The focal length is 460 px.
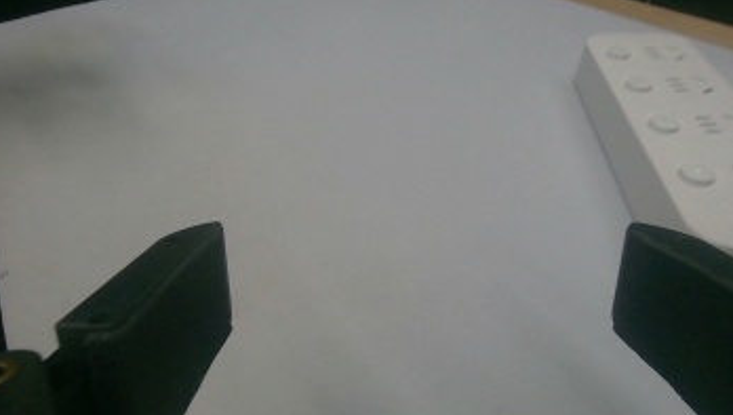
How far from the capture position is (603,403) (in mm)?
166

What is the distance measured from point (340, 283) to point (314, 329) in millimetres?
26

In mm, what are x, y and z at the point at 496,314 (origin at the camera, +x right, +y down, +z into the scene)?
(56, 46, 197)

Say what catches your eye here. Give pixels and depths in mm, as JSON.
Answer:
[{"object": "strip", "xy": [702, 152], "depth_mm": 218}]

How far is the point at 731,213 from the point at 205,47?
1.333ft

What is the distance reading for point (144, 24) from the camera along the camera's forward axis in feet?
1.541

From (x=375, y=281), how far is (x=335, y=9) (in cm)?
35.4

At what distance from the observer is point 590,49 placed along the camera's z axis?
303mm

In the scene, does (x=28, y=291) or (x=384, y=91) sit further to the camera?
(x=384, y=91)

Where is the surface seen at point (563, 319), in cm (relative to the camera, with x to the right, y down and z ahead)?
(8.4, 4.8, 19.3)

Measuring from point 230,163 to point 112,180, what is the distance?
0.236 feet

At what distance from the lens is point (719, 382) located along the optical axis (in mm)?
71

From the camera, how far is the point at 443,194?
25.5 cm

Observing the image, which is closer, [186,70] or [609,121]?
[609,121]

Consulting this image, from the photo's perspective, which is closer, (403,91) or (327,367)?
(327,367)

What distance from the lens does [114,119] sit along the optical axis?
1.096 ft

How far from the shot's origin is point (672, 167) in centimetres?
21.2

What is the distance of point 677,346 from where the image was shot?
3.07 inches
